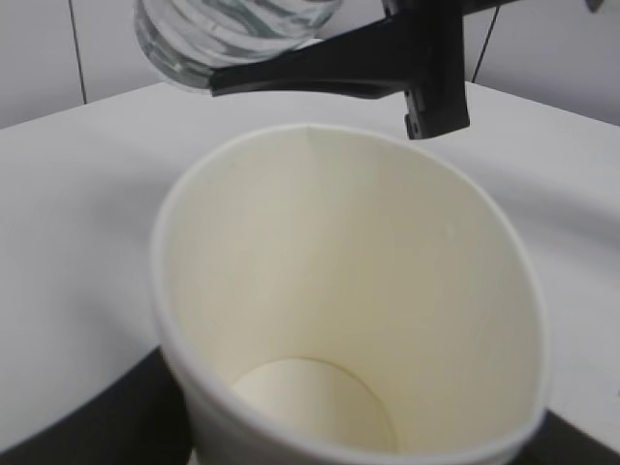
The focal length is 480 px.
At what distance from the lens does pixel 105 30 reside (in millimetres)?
417

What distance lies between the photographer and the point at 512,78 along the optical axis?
614 mm

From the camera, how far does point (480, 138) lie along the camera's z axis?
474 millimetres

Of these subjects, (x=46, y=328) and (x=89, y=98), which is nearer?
(x=46, y=328)

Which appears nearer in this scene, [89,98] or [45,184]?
[45,184]

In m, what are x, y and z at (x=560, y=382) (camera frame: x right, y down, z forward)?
(0.119, 0.079, 0.229)

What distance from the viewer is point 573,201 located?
15.23 inches

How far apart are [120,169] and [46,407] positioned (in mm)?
188

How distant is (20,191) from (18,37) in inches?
5.45

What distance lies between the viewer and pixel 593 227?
0.356 metres

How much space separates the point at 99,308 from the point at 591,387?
23.7 centimetres

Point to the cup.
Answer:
[339, 292]

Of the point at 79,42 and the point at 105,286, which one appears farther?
the point at 79,42

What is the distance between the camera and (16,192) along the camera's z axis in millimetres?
298

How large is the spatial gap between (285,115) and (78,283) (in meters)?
0.268

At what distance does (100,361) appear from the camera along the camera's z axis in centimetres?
20.5

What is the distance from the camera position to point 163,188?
32.2 cm

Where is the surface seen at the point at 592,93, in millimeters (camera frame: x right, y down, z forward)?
(338, -147, 575)
